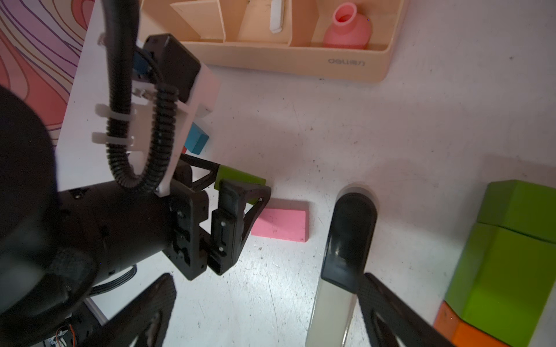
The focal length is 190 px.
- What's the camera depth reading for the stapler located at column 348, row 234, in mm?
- 133 millimeters
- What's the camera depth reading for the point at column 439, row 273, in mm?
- 156 millimeters
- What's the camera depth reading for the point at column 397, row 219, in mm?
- 172 millimeters
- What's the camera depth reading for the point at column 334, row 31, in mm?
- 178 millimeters
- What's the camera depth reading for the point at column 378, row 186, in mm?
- 181 millimeters
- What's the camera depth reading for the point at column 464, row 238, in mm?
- 152 millimeters
